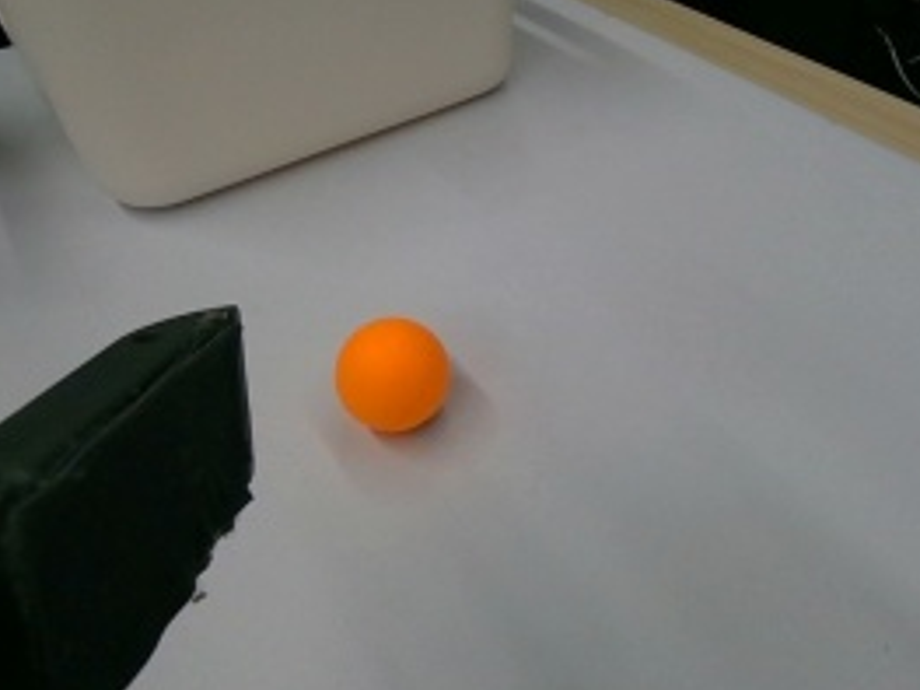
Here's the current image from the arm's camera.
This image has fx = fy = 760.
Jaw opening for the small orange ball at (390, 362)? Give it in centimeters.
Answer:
3.8 centimeters
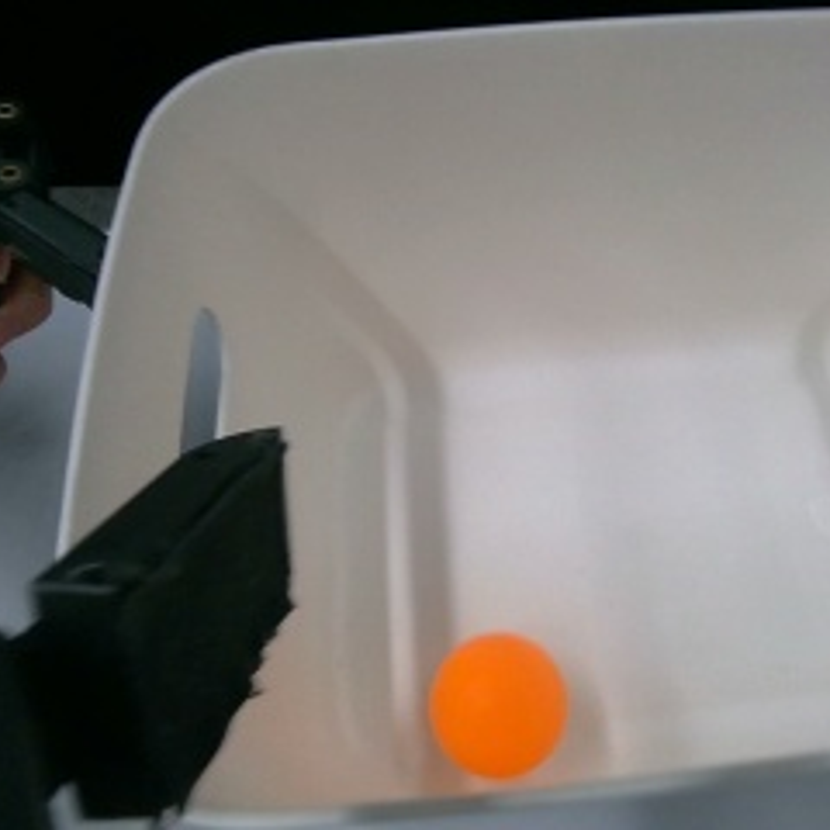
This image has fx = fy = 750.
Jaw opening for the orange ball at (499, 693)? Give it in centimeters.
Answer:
4.2 centimeters
